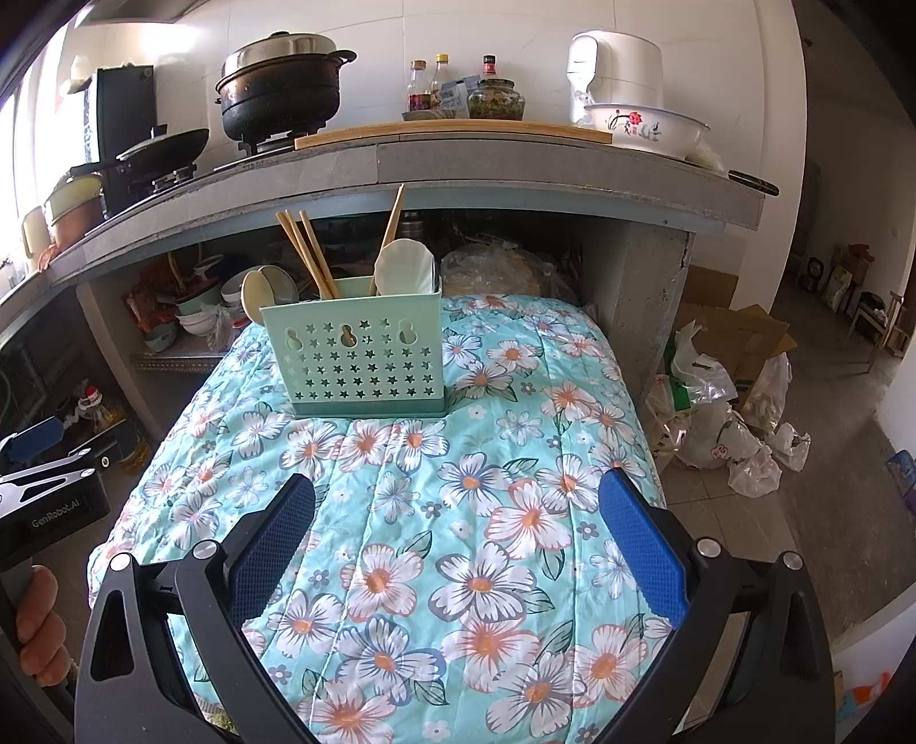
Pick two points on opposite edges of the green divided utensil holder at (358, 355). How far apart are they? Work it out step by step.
True size ≈ 15.6 cm
Edges: (350, 278), (356, 417)
Apparent size = √((356 − 350)² + (417 − 278)²) = 139 px
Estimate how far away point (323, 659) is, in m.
0.184
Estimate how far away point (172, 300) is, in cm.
89.4
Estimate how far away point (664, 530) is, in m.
0.070
